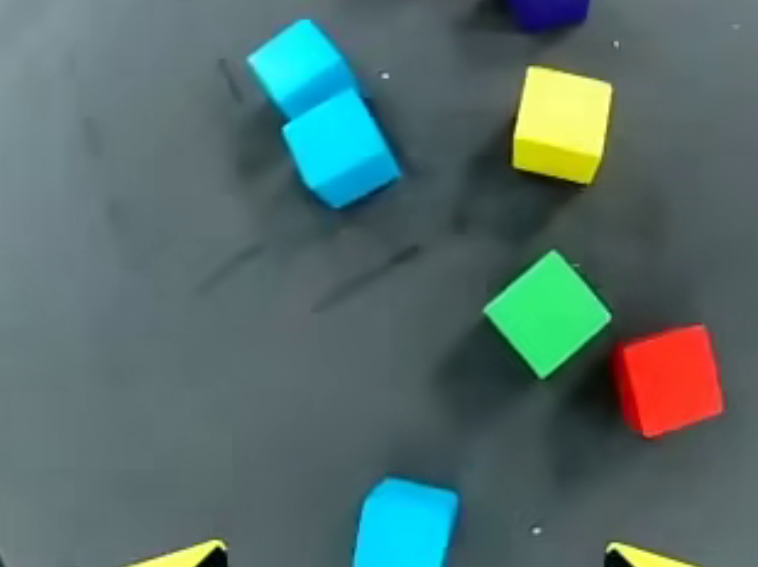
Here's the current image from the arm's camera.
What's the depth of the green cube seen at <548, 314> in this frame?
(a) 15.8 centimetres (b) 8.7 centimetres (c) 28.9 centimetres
a
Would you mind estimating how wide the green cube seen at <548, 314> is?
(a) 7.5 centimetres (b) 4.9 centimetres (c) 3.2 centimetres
c
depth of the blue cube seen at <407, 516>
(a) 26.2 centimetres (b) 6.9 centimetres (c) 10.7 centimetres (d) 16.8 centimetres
d
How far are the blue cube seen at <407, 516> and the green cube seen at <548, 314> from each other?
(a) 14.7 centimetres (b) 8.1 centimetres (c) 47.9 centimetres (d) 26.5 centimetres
b
